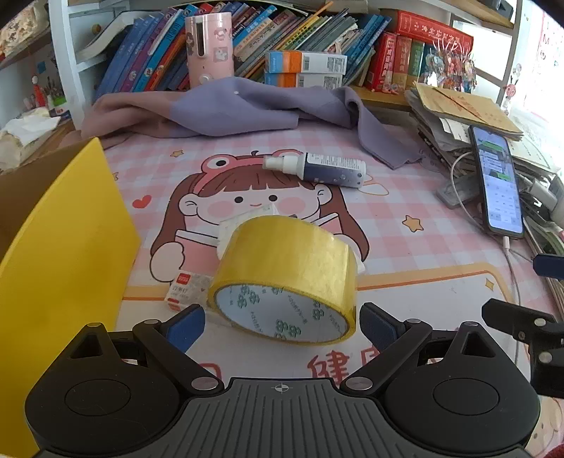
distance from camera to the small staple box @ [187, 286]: 0.189 m
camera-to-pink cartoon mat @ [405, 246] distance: 0.243 m
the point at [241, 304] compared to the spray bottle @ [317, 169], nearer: the point at [241, 304]
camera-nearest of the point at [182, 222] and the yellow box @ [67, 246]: the yellow box @ [67, 246]
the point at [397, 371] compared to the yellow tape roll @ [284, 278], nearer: the point at [397, 371]
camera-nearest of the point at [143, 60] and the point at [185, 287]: the point at [185, 287]
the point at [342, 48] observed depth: 0.413 m
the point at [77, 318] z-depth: 0.128 m
